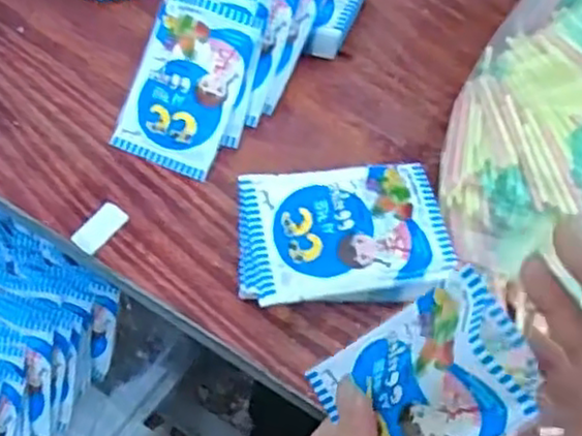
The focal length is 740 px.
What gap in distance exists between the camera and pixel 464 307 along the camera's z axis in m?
0.281

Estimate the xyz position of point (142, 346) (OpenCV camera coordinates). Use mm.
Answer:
(-124, 107, 616)

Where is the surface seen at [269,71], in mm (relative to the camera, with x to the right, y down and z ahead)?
(-14, -91, 459)

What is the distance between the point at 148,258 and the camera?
16.64 inches

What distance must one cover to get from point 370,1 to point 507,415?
1.091 ft

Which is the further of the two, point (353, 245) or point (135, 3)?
point (135, 3)

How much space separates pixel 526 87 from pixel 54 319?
0.369 metres

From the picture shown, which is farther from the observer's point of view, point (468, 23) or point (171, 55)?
point (468, 23)

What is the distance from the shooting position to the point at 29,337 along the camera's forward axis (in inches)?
21.42

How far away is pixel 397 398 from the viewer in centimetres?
30.0

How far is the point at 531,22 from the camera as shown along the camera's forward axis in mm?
448

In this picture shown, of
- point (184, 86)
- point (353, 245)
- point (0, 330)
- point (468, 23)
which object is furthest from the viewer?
point (0, 330)

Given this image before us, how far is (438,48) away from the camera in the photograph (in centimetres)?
49.4

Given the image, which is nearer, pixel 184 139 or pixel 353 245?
pixel 353 245

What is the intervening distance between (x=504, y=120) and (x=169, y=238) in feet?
0.663

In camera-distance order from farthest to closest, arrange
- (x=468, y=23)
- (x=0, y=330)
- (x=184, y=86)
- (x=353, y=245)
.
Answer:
1. (x=0, y=330)
2. (x=468, y=23)
3. (x=184, y=86)
4. (x=353, y=245)

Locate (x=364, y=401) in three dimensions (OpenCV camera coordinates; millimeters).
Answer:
(31, 77, 311)

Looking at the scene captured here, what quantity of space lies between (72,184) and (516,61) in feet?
0.887

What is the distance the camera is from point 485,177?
0.412 meters

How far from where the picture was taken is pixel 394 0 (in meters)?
0.512

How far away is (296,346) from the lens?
15.70 inches

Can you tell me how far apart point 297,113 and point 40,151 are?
0.162 metres

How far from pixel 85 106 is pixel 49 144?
0.118 ft
